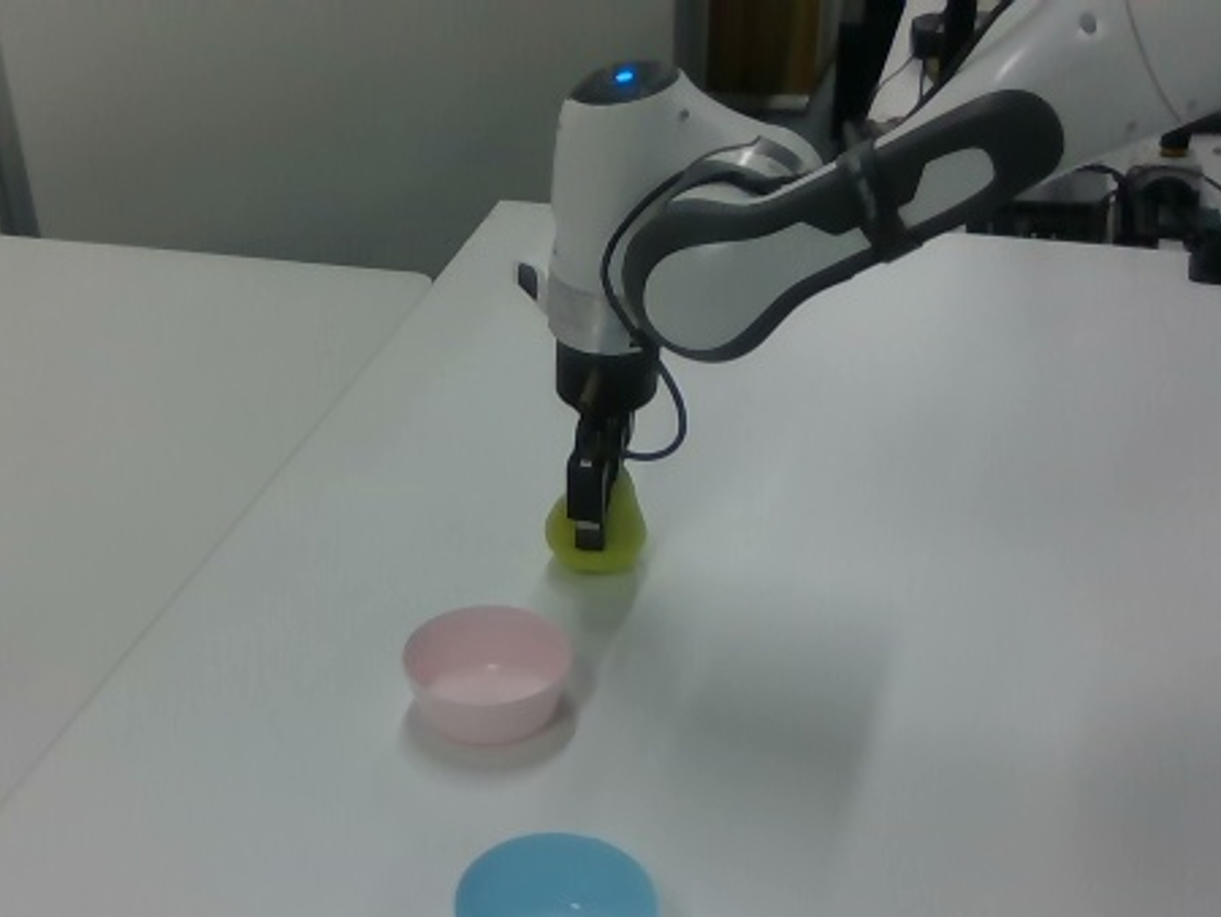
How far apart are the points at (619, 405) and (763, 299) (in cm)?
20.7
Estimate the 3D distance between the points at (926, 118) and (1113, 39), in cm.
9.8
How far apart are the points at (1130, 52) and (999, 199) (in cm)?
9.3
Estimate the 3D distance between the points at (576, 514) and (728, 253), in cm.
28.7
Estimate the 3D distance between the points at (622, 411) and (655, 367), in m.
0.037
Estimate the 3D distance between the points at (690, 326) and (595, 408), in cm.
18.4
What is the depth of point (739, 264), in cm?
95.8
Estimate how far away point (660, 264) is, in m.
0.976
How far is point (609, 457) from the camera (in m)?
1.200
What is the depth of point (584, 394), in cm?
116.3
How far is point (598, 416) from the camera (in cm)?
117.0
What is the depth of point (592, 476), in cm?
116.8
